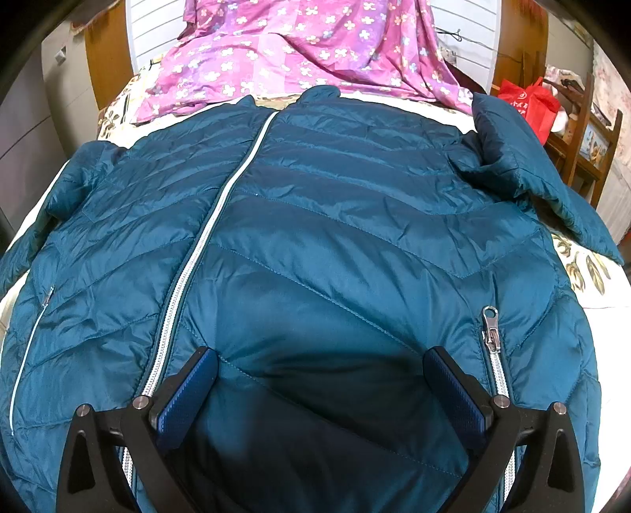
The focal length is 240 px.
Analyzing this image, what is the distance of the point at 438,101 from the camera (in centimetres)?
61.8

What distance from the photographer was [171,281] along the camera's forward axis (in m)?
0.13

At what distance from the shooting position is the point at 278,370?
3.77 inches

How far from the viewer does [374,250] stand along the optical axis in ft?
0.43

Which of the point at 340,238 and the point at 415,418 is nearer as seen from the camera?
the point at 415,418

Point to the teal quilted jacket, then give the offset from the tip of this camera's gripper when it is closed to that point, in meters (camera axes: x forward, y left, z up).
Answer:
(355, 220), offset (0.015, -0.022, 0.073)

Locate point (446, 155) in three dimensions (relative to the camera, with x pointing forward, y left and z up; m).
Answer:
(0.223, -0.147, 0.142)

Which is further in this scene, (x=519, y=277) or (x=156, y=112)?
(x=156, y=112)

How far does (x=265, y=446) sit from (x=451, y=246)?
0.482 ft

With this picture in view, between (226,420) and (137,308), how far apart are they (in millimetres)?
83

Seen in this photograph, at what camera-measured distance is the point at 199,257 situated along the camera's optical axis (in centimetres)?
13.6

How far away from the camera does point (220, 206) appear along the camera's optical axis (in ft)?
0.55

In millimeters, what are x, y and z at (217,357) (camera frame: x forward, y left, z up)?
(101, 46, -35)

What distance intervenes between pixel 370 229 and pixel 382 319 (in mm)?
58

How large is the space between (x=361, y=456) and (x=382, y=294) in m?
0.07

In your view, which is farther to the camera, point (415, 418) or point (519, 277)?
point (519, 277)

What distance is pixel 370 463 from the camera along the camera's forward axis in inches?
2.83

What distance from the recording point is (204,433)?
80 millimetres
